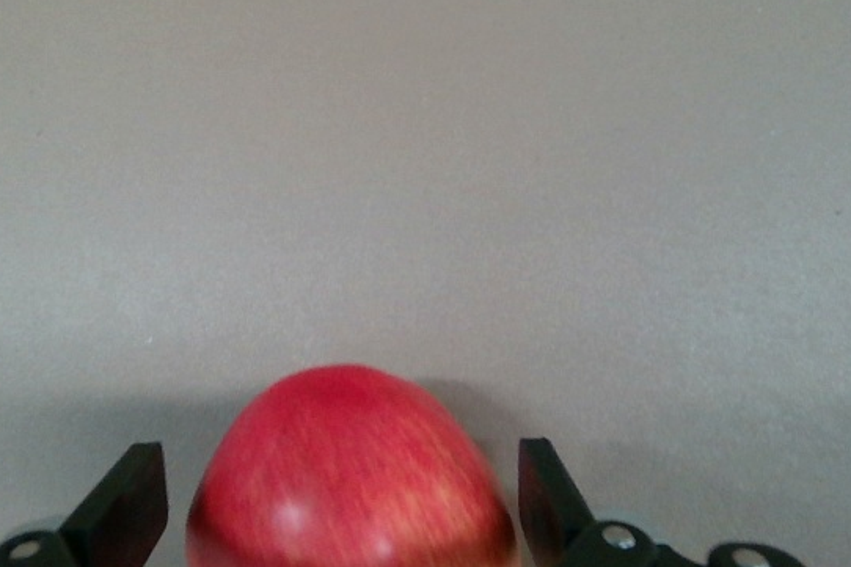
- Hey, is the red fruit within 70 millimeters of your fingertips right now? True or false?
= true
